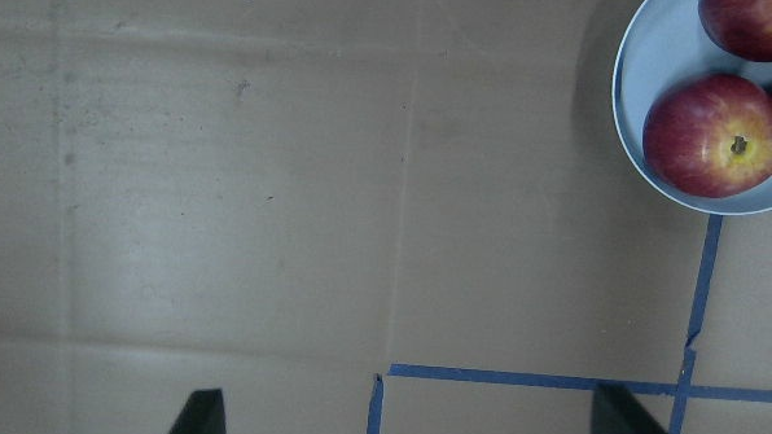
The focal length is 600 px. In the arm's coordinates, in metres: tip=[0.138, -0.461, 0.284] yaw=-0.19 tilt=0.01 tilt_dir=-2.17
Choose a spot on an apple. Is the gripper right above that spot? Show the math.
Apple: pixel (707, 132)
Where the gripper would land: (381, 220)
Gap right in the picture ≈ 0.197 m
Gap up in the picture ≈ 0.063 m
Picture right, in the arm's axes = (cos(yaw), sin(yaw)) = (cos(-0.19), sin(-0.19)) = (0.982, -0.189)
Picture up, in the arm's axes = (-sin(yaw), cos(yaw)) = (0.189, 0.982)
Move = gap right * picture right + gap up * picture up = 0.197 * (0.982, -0.189) + 0.063 * (0.189, 0.982) = (0.205, 0.025) m
Target = tip + move = (0.138, -0.461) + (0.205, 0.025) = (0.343, -0.436) m
Length of the move = sqrt(0.205^2 + 0.025^2) = 0.207 m
Lined up (within 0.02 m)? 0.207 >= 0.02, so no
